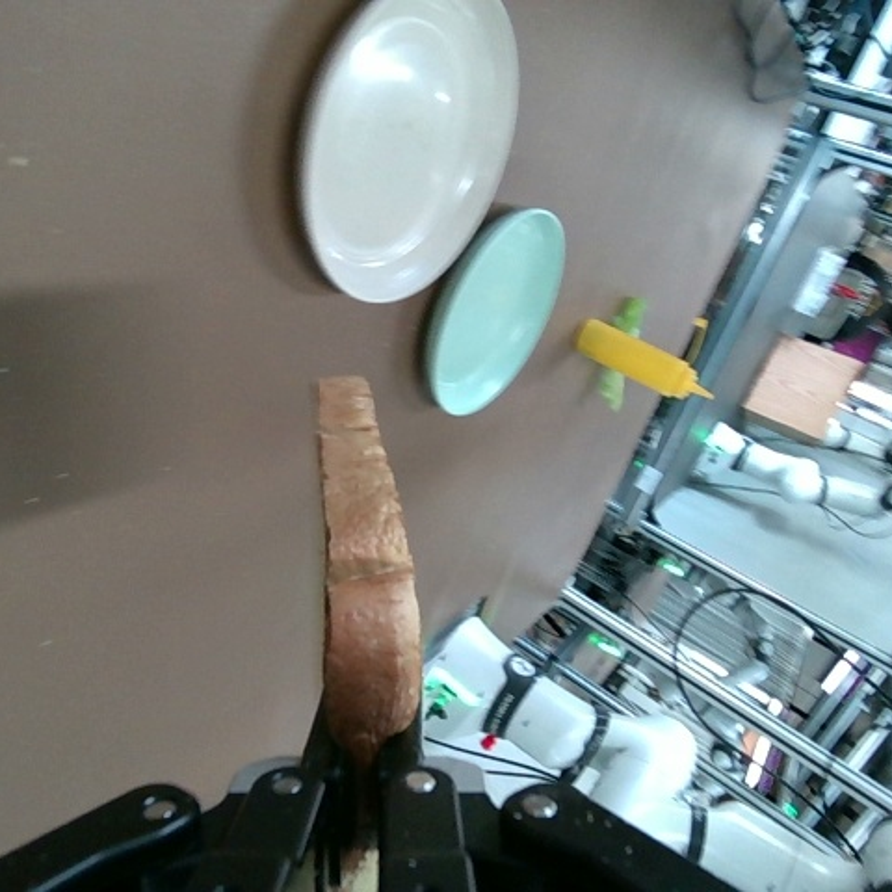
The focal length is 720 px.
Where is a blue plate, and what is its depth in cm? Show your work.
Location: (497, 296)
Endpoints: (443, 407), (542, 210)
Apparent span = sqrt((542 - 443)^2 + (407 - 210)^2) = 220 px
Actual span: about 19.6 cm
Depth = focal length * actual span / apparent span = 720 * 19.6 / 220 = 64.1 cm
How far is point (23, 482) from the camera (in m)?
0.362
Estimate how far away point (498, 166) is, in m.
0.538
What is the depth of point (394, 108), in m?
0.438
